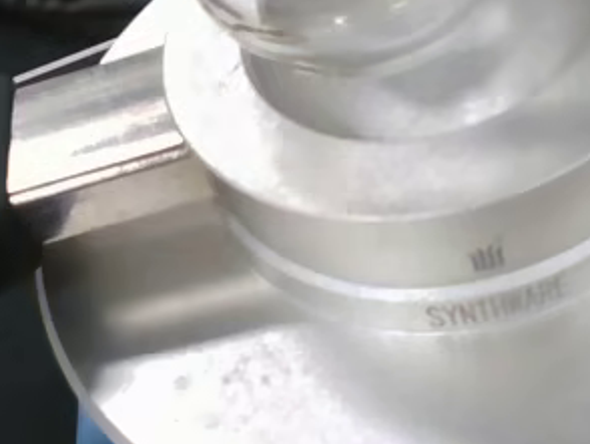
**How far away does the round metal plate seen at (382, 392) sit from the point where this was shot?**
171 mm

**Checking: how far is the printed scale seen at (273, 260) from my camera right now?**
not in this picture

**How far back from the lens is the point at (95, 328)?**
189 mm

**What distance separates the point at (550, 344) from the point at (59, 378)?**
165 mm

